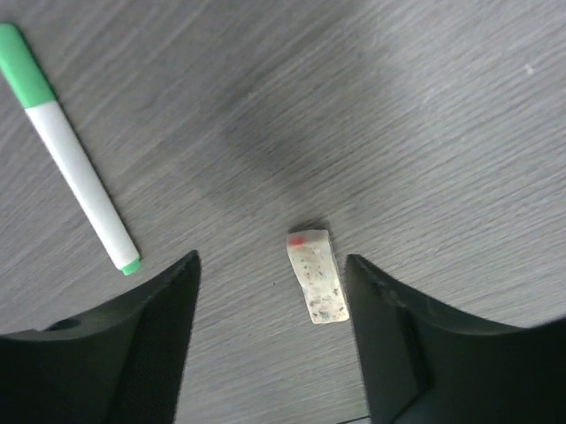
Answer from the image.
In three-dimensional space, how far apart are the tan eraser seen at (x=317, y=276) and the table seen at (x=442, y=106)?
93 mm.
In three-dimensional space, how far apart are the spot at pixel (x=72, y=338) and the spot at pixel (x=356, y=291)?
94 mm.
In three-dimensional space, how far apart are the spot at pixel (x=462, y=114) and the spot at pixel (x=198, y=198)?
121 mm.
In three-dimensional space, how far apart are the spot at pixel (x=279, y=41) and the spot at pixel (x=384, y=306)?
100 mm.
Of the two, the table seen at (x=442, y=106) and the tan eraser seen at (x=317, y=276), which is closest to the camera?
The table.
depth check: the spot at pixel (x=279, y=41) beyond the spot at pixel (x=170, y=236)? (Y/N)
N.
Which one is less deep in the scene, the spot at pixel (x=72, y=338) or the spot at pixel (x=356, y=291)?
The spot at pixel (x=72, y=338).
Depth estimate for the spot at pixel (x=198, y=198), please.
169 mm.
